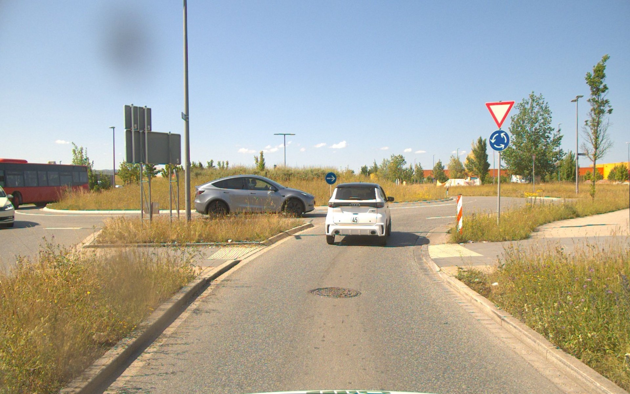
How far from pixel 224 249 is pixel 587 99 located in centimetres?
1895

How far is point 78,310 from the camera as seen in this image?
14.9 feet

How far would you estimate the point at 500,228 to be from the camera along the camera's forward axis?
523 inches

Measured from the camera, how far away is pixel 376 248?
12.4 m

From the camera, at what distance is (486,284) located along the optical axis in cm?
765

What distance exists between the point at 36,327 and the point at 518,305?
16.6 ft

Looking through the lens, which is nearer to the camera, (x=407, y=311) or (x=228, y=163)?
(x=407, y=311)

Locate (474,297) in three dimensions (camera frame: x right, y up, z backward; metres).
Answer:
(2.05, -1.32, -7.04)

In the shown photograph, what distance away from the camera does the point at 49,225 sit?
19.6 meters

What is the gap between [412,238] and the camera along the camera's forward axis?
46.4 feet

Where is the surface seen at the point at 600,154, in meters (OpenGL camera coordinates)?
(12.49, 1.66, -23.61)

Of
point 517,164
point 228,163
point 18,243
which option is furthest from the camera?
point 517,164

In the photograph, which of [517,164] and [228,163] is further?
[517,164]

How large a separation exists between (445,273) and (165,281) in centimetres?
470

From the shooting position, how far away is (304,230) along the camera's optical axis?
15.7m

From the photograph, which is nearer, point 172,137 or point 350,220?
point 350,220

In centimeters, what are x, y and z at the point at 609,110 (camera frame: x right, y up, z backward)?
(1277, 348, -2337)

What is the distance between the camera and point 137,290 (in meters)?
5.79

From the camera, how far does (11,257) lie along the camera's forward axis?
1171 centimetres

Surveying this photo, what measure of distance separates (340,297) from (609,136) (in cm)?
2059

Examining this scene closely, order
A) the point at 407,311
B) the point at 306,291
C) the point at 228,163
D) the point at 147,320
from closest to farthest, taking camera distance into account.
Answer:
the point at 147,320
the point at 407,311
the point at 306,291
the point at 228,163

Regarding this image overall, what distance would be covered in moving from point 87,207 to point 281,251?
1952 centimetres

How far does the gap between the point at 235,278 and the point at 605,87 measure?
68.6ft
